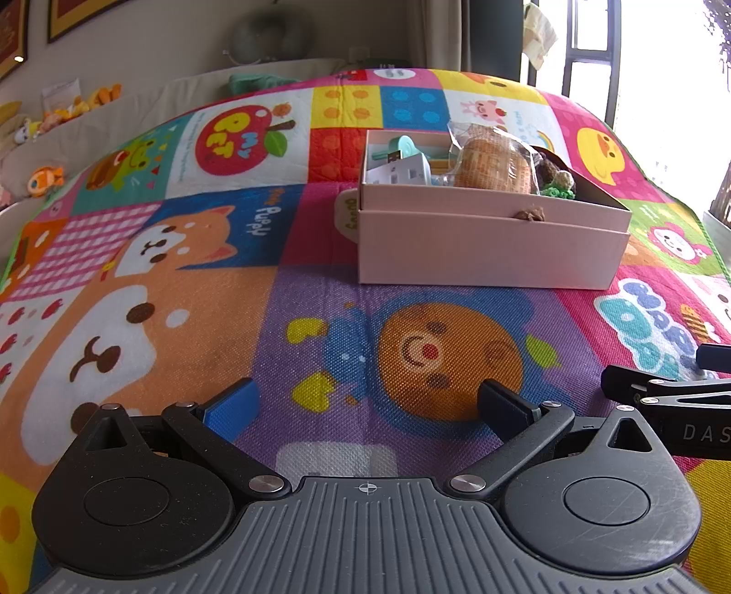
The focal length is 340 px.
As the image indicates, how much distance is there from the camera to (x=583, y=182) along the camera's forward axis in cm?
25.0

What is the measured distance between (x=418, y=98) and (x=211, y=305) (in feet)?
1.41

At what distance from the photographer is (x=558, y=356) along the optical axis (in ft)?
0.57

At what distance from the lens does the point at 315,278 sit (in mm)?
233

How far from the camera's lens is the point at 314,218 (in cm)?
31.2

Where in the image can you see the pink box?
(489, 246)

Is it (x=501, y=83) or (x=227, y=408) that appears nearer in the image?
(x=227, y=408)

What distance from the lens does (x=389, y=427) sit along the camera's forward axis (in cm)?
14.3

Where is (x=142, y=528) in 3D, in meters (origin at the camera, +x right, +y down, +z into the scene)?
(-0.040, 0.041, 0.041)

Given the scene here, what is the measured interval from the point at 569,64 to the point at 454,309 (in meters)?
3.43

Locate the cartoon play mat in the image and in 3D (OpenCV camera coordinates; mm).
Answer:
(192,283), at (-128, -13, 227)

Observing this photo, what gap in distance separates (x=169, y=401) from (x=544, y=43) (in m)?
1.75

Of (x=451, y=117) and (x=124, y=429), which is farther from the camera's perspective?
(x=451, y=117)

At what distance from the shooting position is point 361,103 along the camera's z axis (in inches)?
17.17

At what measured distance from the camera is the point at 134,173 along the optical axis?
1.304ft

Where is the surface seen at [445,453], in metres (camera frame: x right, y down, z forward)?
(0.033, 0.064, 0.132)

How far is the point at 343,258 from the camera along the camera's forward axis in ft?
0.83

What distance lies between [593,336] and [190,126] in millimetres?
563
